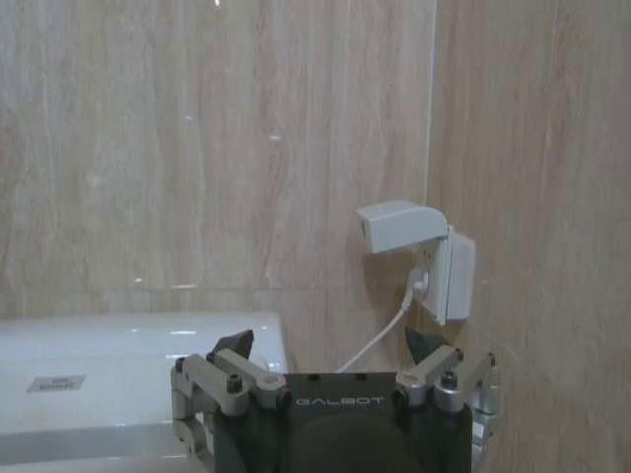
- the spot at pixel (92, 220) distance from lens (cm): 50.1
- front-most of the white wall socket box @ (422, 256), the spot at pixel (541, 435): spot at pixel (541, 435)
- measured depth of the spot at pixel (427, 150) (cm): 52.9
